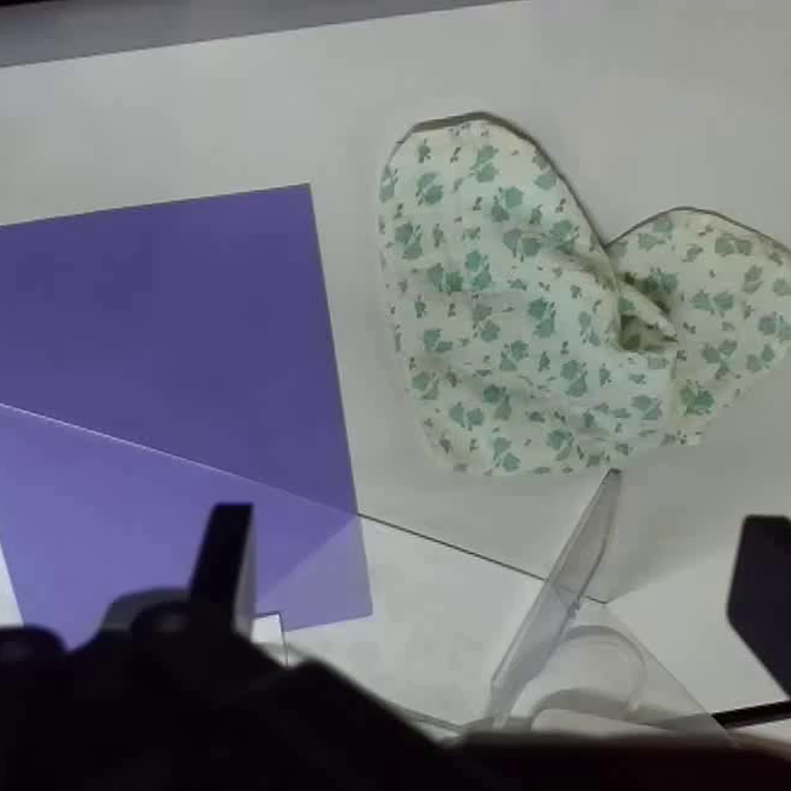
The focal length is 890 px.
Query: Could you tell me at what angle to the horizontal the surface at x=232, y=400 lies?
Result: approx. 1°
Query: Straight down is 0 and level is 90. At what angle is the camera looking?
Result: approx. 18°
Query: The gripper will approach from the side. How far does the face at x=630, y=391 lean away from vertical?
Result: approx. 47°
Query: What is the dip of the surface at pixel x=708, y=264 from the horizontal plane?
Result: approx. 9°
